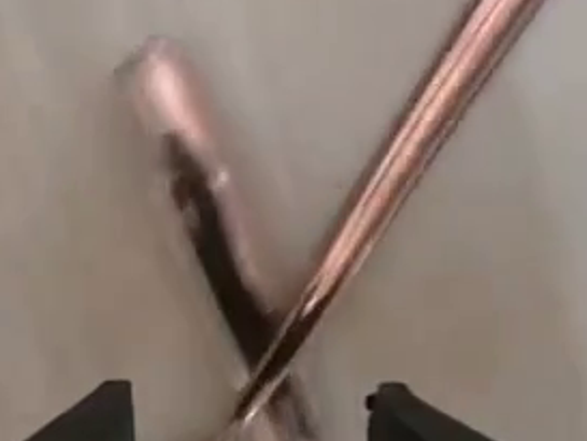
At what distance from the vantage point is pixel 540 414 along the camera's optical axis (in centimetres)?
14.9

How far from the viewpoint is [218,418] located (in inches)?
5.59

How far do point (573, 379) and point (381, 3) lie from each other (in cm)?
8.5

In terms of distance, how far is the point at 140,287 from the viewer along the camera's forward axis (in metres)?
0.139

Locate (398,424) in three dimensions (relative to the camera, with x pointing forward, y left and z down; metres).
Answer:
(0.091, -0.013, 0.027)

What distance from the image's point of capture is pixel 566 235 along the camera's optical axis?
148mm

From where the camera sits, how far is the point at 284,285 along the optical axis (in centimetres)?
14.2

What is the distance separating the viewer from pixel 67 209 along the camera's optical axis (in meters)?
0.137

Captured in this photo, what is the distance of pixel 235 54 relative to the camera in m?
0.140

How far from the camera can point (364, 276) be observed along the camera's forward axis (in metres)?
0.144

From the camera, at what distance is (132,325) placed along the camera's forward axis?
0.139 metres

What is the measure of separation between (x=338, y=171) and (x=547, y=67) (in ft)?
0.146

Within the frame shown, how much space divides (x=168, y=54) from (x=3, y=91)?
0.112 ft

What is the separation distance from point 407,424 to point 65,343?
0.257ft

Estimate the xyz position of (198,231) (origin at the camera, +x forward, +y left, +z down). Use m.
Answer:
(0.140, 0.019, 0.002)

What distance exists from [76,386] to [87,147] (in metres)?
0.049

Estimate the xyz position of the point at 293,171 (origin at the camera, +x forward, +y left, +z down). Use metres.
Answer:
(0.142, 0.001, -0.010)

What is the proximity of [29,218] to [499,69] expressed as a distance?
3.84 inches
